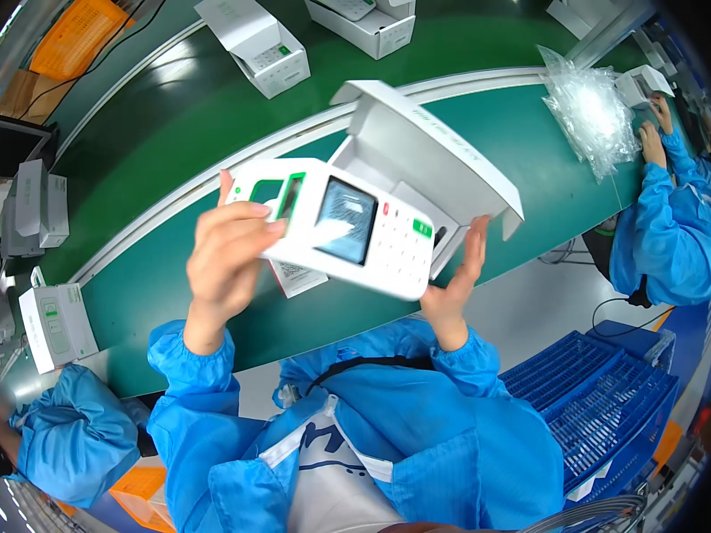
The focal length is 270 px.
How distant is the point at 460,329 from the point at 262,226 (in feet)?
0.987

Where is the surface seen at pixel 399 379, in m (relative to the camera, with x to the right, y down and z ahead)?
(0.052, 0.128, 0.291)

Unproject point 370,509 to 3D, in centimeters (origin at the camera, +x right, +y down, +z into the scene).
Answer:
(1.8, 18.5, 14.8)

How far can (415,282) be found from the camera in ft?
0.698

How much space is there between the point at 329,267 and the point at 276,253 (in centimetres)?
3.6

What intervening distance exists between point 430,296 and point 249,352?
28.8 cm

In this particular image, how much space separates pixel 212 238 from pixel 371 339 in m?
0.348

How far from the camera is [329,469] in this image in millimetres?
186

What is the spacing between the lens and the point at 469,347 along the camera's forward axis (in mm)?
351

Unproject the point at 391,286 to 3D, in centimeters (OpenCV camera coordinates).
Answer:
(2.7, 1.5, 20.4)

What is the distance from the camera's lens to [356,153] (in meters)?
0.371

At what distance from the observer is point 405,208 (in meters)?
0.218

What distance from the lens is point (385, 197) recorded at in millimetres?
208

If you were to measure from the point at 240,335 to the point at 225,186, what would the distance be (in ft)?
0.925

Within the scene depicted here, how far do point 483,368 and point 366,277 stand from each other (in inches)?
9.85

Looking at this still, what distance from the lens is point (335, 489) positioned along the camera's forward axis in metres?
0.168

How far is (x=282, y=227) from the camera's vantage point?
16.9cm

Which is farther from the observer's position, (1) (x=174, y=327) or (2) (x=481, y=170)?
(1) (x=174, y=327)

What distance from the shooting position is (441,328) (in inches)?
13.94
